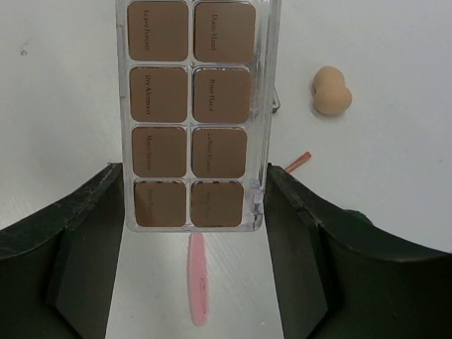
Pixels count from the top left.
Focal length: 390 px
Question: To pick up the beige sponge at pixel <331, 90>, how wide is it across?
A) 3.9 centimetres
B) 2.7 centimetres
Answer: A

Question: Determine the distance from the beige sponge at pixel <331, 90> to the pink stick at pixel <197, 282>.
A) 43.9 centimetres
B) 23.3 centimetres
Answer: B

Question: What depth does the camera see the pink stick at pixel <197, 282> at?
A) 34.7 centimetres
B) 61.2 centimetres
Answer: A

